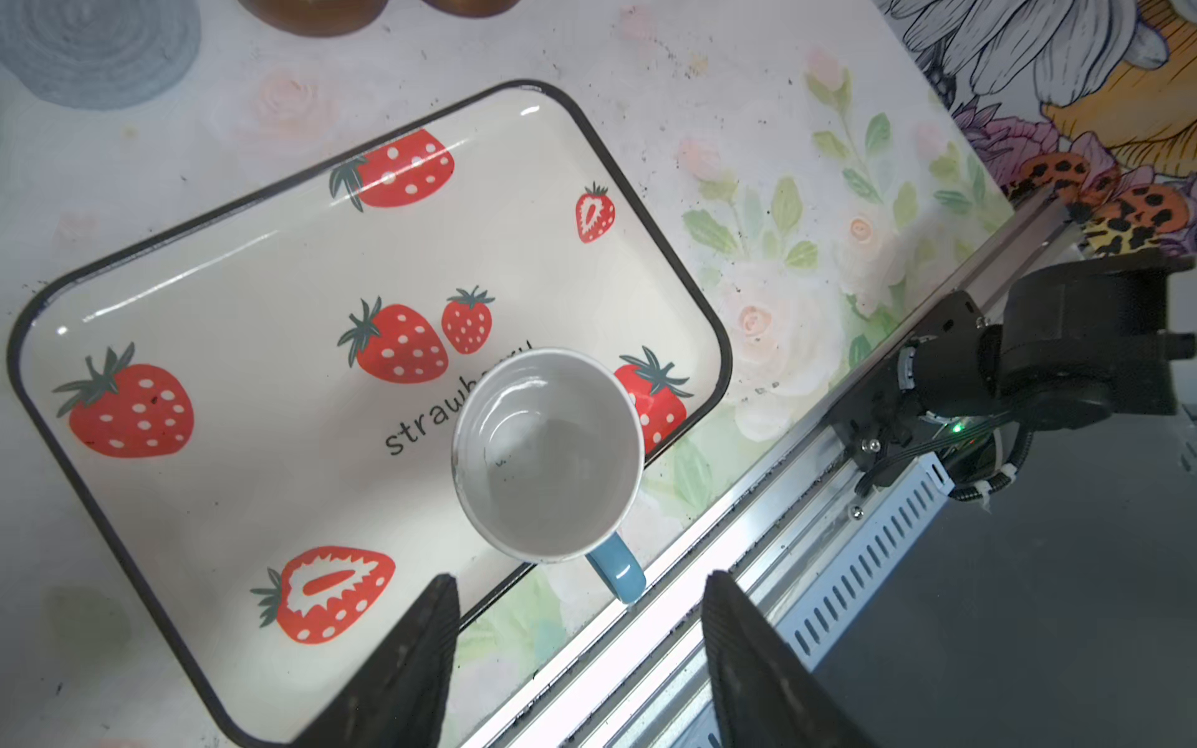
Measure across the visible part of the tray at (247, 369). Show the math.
True span ≈ 26.8 cm
Opposite edges: (262, 190), (507, 586)
Span in the image = √((507 − 262)² + (586 − 190)²) = 466 px
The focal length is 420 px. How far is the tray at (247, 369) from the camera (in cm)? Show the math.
Distance from the camera = focal length × true span ÷ span in the image = 420 × 26.8 ÷ 466 = 24.2 cm
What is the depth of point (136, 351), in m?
0.232
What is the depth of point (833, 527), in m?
0.322
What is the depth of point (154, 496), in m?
0.222
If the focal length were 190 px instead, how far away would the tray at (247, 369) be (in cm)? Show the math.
Distance from the camera = focal length × true span ÷ span in the image = 190 × 26.8 ÷ 466 = 10.9 cm
